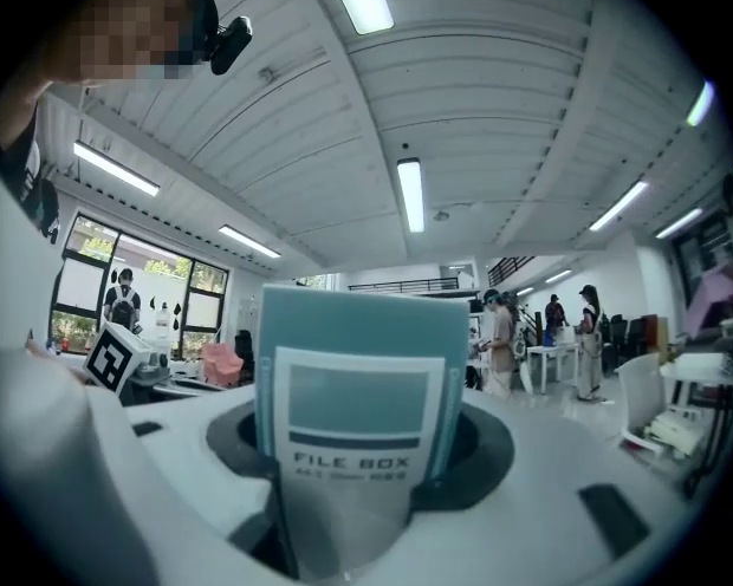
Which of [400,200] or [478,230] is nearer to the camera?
[400,200]

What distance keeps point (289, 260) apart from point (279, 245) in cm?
80.5

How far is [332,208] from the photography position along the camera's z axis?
7.808ft

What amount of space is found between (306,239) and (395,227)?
1.675 metres

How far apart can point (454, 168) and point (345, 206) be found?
1461 mm

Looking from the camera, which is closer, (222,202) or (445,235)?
(222,202)

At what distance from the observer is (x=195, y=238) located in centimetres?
266.1

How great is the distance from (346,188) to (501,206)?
225.6 centimetres

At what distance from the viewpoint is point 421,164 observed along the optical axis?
166.1 cm

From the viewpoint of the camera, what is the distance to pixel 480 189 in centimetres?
192.2

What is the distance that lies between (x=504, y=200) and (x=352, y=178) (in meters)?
2.123

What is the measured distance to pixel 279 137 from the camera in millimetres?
1252

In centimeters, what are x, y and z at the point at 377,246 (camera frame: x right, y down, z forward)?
(22.8, -94.5, 354.5)

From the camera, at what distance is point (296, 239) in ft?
10.386

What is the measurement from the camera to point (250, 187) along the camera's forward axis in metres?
1.799

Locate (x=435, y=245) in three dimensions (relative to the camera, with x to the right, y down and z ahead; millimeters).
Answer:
(1411, -974, 3464)

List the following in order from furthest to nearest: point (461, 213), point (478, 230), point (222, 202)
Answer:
point (478, 230)
point (461, 213)
point (222, 202)

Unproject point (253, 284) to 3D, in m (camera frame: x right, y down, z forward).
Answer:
(-2.978, -0.239, 4.231)

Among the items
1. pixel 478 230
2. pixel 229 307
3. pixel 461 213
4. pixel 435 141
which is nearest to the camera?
pixel 435 141

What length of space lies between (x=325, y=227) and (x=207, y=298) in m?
3.210

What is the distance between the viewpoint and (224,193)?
1.711 meters

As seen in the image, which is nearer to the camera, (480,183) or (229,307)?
(480,183)

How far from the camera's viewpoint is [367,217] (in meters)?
2.624
